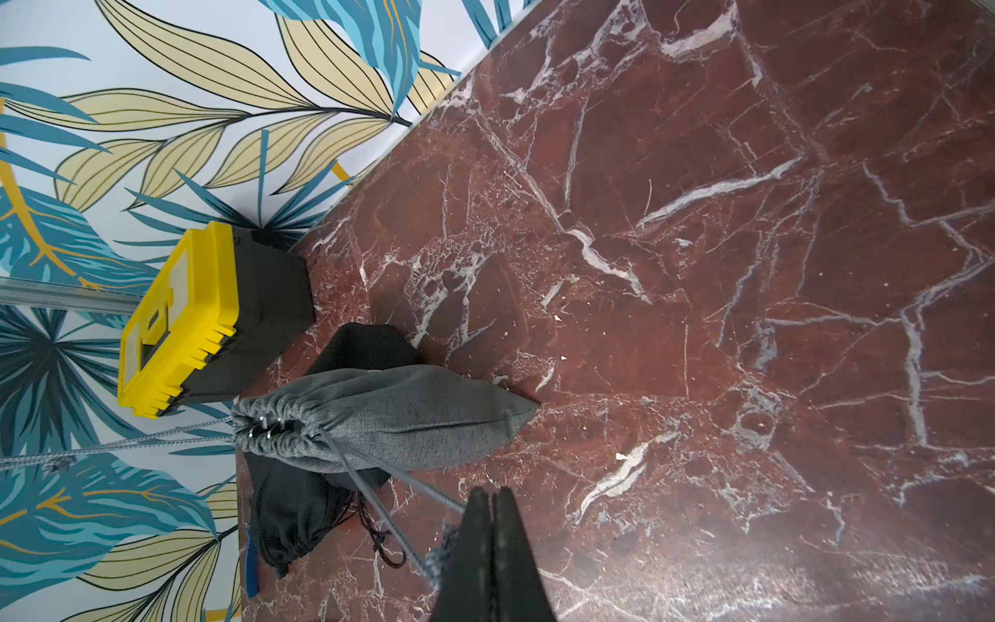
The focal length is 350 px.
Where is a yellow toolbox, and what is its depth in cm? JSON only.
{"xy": [223, 312], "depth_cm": 49.6}
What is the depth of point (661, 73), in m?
0.36
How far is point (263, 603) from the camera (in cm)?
60.3
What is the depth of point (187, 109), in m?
0.47
